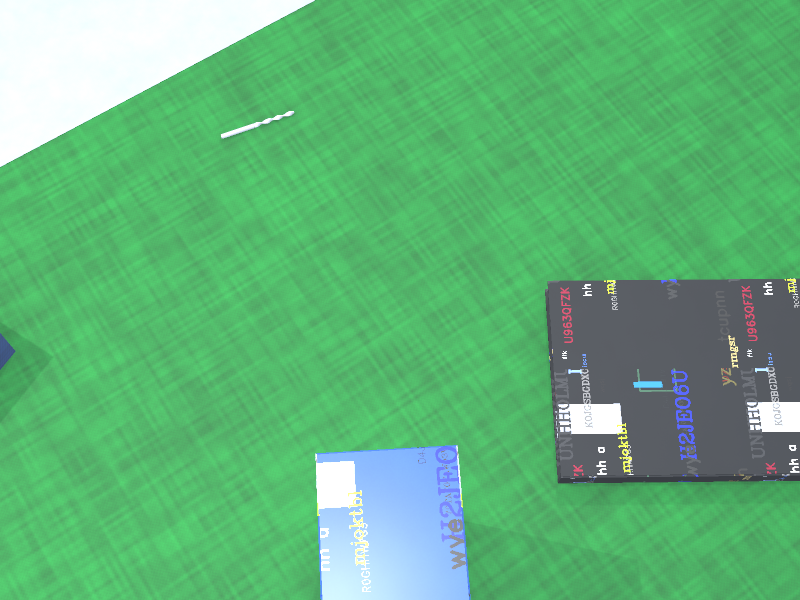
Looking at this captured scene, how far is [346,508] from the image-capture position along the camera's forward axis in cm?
55.1

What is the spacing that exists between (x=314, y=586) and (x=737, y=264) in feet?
1.135

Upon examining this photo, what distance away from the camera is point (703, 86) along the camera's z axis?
32.65 inches

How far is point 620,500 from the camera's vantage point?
71.3 cm

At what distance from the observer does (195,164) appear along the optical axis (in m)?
0.801

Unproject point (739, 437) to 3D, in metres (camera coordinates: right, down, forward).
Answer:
(0.207, 0.084, 0.714)

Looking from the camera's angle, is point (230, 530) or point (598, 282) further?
point (598, 282)

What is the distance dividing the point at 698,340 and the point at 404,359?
7.33 inches

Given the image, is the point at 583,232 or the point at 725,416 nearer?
the point at 725,416

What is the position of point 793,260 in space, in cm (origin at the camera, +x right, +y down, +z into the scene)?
(26.1, -2.6, 77.7)

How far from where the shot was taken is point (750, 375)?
73.0cm

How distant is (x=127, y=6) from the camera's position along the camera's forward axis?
194.7cm

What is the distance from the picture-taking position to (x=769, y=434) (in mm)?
715

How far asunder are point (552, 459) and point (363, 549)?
0.212 meters

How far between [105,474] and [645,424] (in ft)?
1.090

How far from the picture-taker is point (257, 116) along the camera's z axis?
816mm

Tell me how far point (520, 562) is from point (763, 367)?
0.643 feet

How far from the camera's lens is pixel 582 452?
2.328ft

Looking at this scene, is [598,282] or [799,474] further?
[598,282]

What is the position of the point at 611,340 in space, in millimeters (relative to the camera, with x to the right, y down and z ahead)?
(133, 26, 738)

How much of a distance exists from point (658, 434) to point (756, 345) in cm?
8.9
